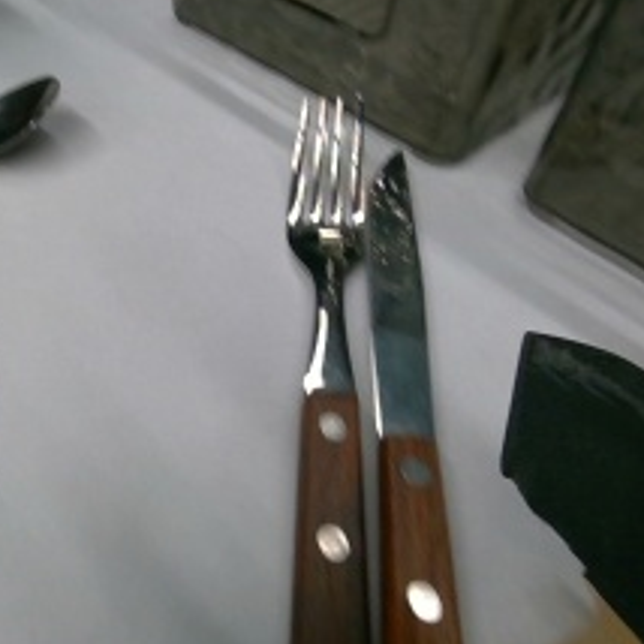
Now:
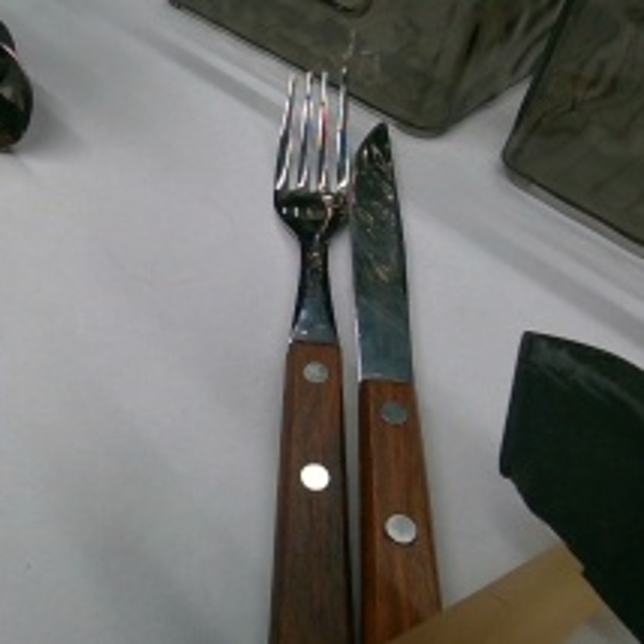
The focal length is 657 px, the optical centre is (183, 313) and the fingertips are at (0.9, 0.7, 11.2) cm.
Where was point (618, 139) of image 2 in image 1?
out of view
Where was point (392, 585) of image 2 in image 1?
out of view
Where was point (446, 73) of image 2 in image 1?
[466, 100]
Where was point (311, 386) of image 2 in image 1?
[328, 443]
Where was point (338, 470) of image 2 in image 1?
[357, 532]
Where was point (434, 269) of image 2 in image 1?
[454, 308]
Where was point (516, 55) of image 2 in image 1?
[538, 79]
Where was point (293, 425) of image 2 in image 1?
[310, 484]
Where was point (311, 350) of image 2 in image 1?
[327, 401]
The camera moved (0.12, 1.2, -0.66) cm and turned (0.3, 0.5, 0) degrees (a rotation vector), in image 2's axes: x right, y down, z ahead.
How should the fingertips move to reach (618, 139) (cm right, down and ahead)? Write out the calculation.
Same point in image 1: out of view, so can't triangulate
Estimated depth: about 17.3 cm
Right of the camera = (x - centre x) * depth / focal length = (618 - 183) * 17.3 / 657 = 11.5 cm
Down from the camera = (y - centre y) * depth / focal length = (139 - 313) * 17.3 / 657 = -4.6 cm
Offset = (right, down, depth) - fingertips = (11.5, -4.6, 17.3) - (0.9, 0.7, 11.2) = (10.6, -5.3, 6.1) cm
If I closed now, would that point be between the fingertips? no
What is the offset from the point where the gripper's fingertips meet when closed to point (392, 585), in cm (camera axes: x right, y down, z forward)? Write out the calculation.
Same point in image 1: out of view, so can't triangulate
Estimated depth: about 12.2 cm
Right of the camera = (x - centre x) * depth / focal length = (392 - 183) * 12.2 / 657 = 3.9 cm
Down from the camera = (y - centre y) * depth / focal length = (585 - 313) * 12.2 / 657 = 5.1 cm
Offset = (right, down, depth) - fingertips = (3.9, 5.1, 12.2) - (0.9, 0.7, 11.2) = (3.0, 4.4, 1.0) cm
If I closed now, would that point be between the fingertips? no
